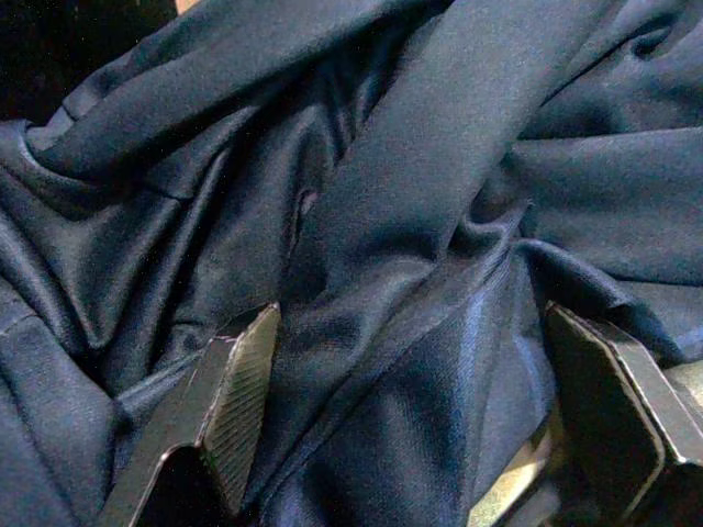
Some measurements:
Tell me how far into the scene the point at (446, 399) sits, measured from the camera.
0.075 m, roughly.
dist the point at (20, 176) to the point at (313, 296)?
About 0.067 m, straight-line.
Estimate the camera's range to the point at (313, 296).
Roughly 0.102 m from the viewpoint.
farther from camera: the point at (20, 176) or the point at (620, 418)?
Looks like the point at (20, 176).
depth of the point at (460, 41)
About 0.082 m.
